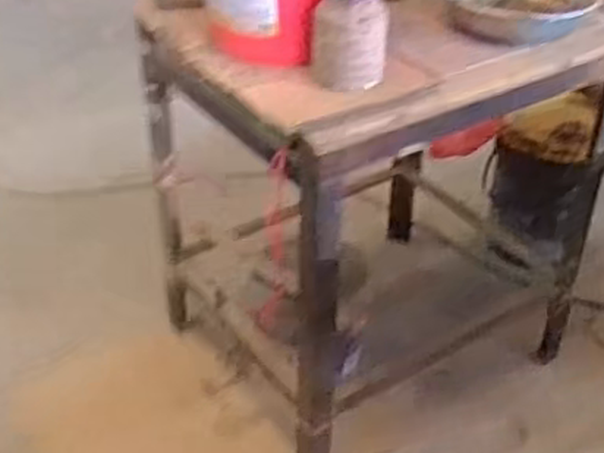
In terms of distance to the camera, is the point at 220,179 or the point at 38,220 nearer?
the point at 220,179

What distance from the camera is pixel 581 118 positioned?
196.6 centimetres

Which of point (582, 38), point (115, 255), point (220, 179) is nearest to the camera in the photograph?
point (582, 38)

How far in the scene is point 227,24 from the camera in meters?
1.31

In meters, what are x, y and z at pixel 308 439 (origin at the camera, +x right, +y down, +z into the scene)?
(0.012, 0.374, 1.470)

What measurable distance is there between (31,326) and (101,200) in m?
0.46

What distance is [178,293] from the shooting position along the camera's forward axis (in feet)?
5.97

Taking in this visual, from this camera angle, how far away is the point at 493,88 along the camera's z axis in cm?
126.0

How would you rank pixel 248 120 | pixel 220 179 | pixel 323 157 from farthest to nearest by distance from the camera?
1. pixel 220 179
2. pixel 248 120
3. pixel 323 157

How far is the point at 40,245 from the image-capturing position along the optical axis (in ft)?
7.43

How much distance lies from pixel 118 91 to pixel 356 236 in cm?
95.5

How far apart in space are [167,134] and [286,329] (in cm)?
44.9

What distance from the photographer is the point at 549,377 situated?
1.85 m

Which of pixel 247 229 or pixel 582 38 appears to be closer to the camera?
pixel 582 38

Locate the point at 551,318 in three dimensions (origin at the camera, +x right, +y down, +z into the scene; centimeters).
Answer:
(55.1, 20.4, 184.1)

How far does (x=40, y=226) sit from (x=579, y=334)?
142.6cm

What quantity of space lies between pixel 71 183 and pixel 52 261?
11.27 inches

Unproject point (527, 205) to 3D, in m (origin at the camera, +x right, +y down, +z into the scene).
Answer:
(0.560, -0.051, 2.085)

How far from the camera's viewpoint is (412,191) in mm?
2131

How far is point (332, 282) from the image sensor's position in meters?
1.30

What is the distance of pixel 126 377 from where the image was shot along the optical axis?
178.1 cm

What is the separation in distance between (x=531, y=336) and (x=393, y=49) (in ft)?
2.56

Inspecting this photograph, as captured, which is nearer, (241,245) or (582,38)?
(582,38)
